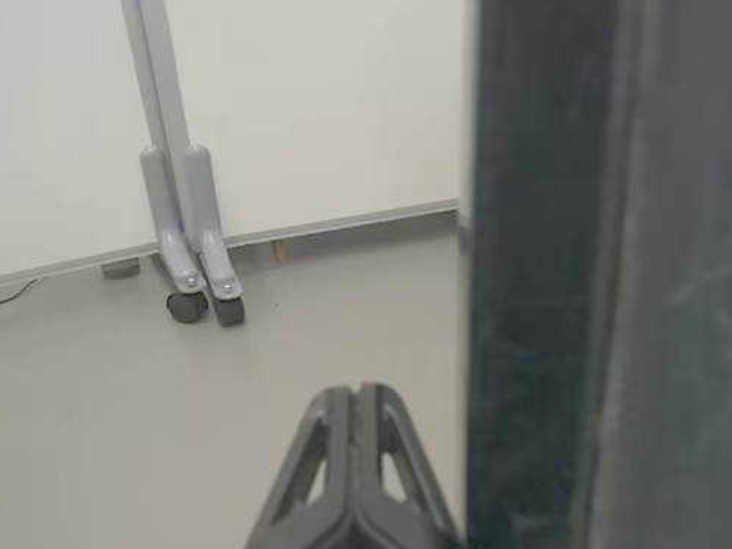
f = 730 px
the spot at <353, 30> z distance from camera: 115 centimetres
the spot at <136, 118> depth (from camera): 106 centimetres
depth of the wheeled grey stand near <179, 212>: 115 centimetres
